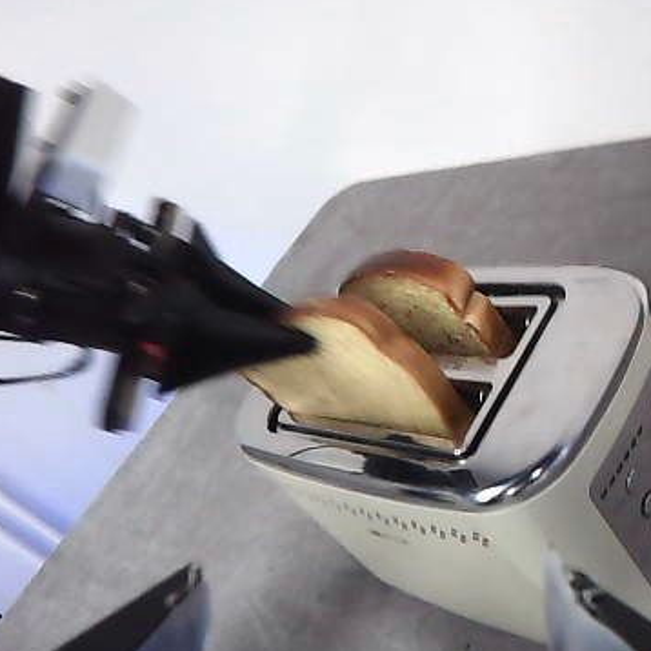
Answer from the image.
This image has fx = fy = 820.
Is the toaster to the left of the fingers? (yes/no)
No
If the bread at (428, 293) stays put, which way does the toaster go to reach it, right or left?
Left
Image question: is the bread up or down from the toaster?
Up
